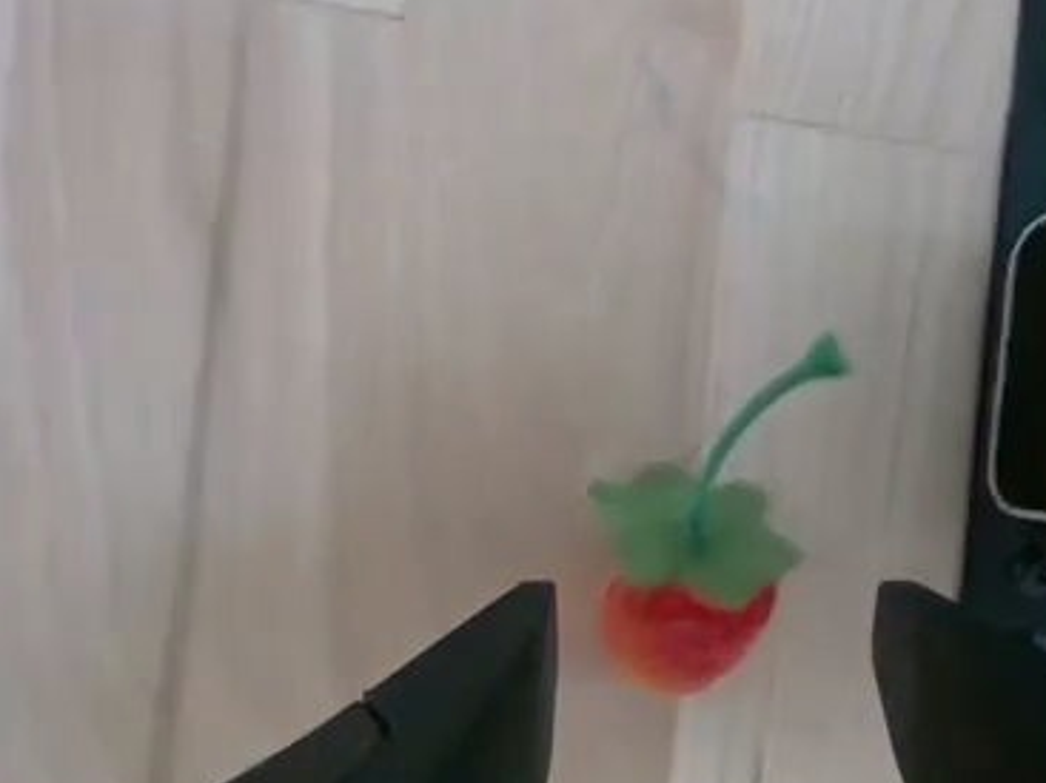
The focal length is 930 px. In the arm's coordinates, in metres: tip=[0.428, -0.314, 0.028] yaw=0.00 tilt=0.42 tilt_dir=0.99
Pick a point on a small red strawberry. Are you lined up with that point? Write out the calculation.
Small red strawberry: at (688, 624)
Spot straight below the gripper: (691, 613)
Error right in the picture: about 0.000 m
Error up in the picture: about -0.001 m
Picture right, in the arm's axes = (cos(yaw), sin(yaw)) = (cos(0.00), sin(0.00)) = (1.000, 0.000)
Picture up, in the arm's axes = (-sin(yaw), cos(yaw)) = (0.000, 1.000)
Move = error right * picture right + error up * picture up = 0.000 * (1.000, 0.000) + (-0.001) * (0.000, 1.000) = (0.000, -0.001) m
Goal = tip + move = (0.428, -0.314) + (0.000, -0.001) = (0.428, -0.315) m
Distance to move = sqrt(0.000^2 + (-0.001)^2) = 0.001 m
Lined up (within 0.02 m)? 0.001 < 0.02, so yes
